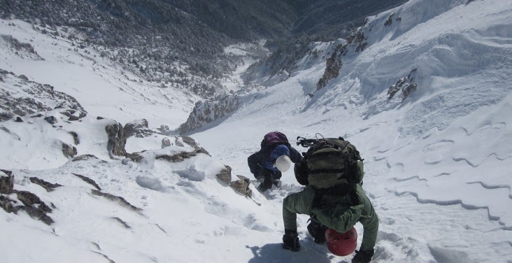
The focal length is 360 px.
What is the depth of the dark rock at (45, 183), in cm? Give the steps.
Edge pixels: (29, 177), (60, 186)
Actual span: about 37.2 cm
Span in the image = sqrt((60 - 29)^2 + (186 - 177)^2) = 32 px
Depth = focal length * actual span / span in the image = 360 * 37.2 / 32 = 418.5 cm
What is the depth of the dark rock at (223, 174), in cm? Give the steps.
Edge pixels: (225, 164), (225, 184)
Actual span: about 31.1 cm
Span in the image = 184 - 164 = 20 px
Depth = focal length * actual span / span in the image = 360 * 31.1 / 20 = 559.8 cm
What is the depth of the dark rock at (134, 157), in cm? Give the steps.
Edge pixels: (125, 156), (143, 157)
Actual span: about 29.3 cm
Span in the image = sqrt((143 - 125)^2 + (157 - 156)^2) = 18 px
Depth = focal length * actual span / span in the image = 360 * 29.3 / 18 = 586.0 cm
